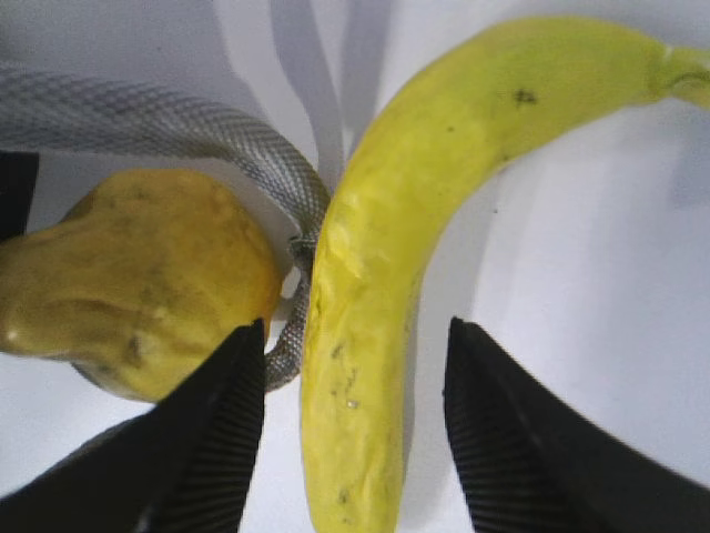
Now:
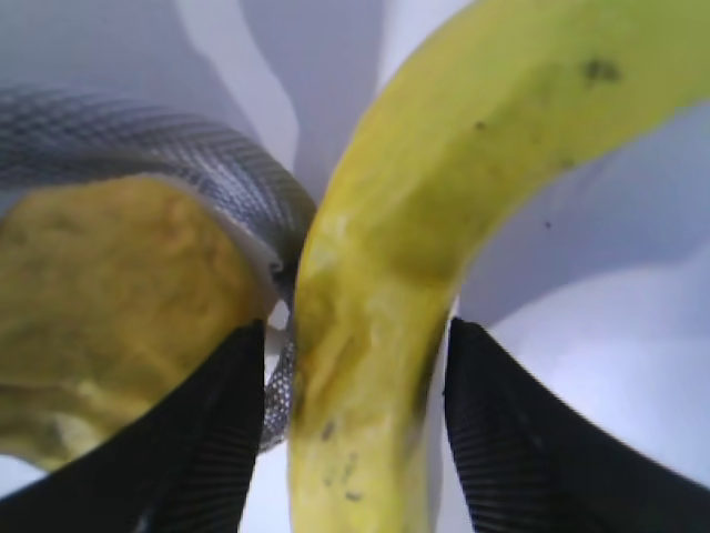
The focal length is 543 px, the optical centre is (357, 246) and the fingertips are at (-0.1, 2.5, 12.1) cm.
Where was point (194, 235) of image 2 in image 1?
[232, 213]
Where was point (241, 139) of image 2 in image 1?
[280, 137]
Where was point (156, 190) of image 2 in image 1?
[203, 178]
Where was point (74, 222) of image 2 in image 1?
[149, 194]
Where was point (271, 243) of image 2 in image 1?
[295, 217]
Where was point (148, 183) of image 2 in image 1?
[197, 172]
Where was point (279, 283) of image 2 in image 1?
[294, 254]
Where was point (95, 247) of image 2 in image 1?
[165, 212]
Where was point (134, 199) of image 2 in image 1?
[190, 182]
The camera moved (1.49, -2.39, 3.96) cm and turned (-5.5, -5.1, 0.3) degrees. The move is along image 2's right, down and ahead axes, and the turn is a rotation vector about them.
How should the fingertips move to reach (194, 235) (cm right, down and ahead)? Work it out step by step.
Same point in image 1: (232, 213)
Lens distortion: small
Without the rotation = (232, 213) rotated by (5.5, 5.1, -0.3) degrees = (281, 162)
Shift in x = 281 - 194 = 87 px
Pixels from centre = 281 - 357 = -76 px
Depth = (focal length * move right - pixels from centre * move ahead) / shift = (543 * 1.49 - (-76) * 3.96) / 87 = (809.07 - (-300.96)) / 87 = 1110.03 / 87 = 12.8 cm
Right of the camera = (x - centre x) * depth / focal length = (194 - 357) * 12.8 / 543 = -3.8 cm
Down from the camera = (y - centre y) * depth / focal length = (235 - 246) * 12.8 / 543 = -0.3 cm
From the fingertips = (right, down, depth) - fingertips = (-3.8, -0.3, 12.8) - (-0.1, 2.5, 12.1) = (-3.7, -2.8, 0.7) cm
Would the fingertips close on that exact spot? no
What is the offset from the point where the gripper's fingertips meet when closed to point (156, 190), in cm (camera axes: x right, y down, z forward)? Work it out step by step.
Same point in image 1: (203, 178)
Lens distortion: small
Without the rotation = (203, 178) rotated by (5.5, 5.1, -0.3) degrees = (252, 127)
Shift in x = 252 - 156 = 96 px
Pixels from centre = 252 - 357 = -105 px
Depth = (focal length * move right - pixels from centre * move ahead) / shift = (543 * 1.49 - (-105) * 3.96) / 96 = (809.07 - (-415.8)) / 96 = 1224.87 / 96 = 12.8 cm
Right of the camera = (x - centre x) * depth / focal length = (156 - 357) * 12.8 / 543 = -4.7 cm
Down from the camera = (y - centre y) * depth / focal length = (190 - 246) * 12.8 / 543 = -1.3 cm
From the fingertips = (right, down, depth) - fingertips = (-4.7, -1.3, 12.8) - (-0.1, 2.5, 12.1) = (-4.6, -3.8, 0.7) cm
Would the fingertips close on that exact spot? no
